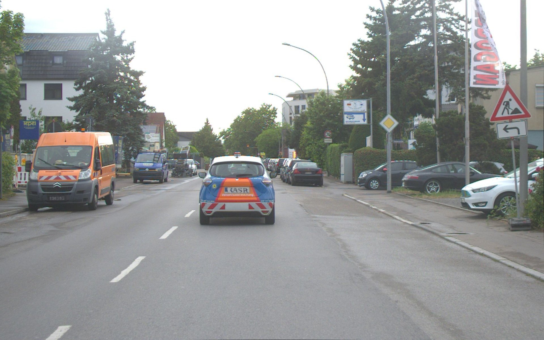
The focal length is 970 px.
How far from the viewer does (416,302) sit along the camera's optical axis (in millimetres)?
10254

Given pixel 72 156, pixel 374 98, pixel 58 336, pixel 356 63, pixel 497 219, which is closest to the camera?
pixel 58 336

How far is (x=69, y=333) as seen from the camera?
856 cm

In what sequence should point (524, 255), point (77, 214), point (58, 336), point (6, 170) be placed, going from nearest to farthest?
point (58, 336) → point (524, 255) → point (77, 214) → point (6, 170)

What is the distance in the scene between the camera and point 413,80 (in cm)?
5339

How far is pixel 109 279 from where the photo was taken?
40.3 feet

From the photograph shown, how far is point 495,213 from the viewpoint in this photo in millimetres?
24056

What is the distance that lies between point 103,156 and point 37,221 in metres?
6.25

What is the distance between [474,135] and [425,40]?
14899 millimetres

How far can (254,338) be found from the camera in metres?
8.18

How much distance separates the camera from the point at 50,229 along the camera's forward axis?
21091 millimetres

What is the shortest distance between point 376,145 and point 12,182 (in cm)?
2107

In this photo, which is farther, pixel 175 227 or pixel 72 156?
pixel 72 156

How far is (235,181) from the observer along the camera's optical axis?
2096cm

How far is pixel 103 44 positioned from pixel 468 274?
64.5 metres

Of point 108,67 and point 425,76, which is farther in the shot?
point 108,67

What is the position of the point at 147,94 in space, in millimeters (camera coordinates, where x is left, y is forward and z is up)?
(9401, 74317, 5473)

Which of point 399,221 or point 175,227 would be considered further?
point 399,221

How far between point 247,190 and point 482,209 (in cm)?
740

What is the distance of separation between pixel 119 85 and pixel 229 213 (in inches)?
2084

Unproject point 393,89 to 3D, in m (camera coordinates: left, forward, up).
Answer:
(-6.74, 52.90, 4.17)

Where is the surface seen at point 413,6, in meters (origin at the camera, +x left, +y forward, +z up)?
(-7.81, 52.91, 8.68)

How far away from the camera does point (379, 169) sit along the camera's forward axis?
48.1m
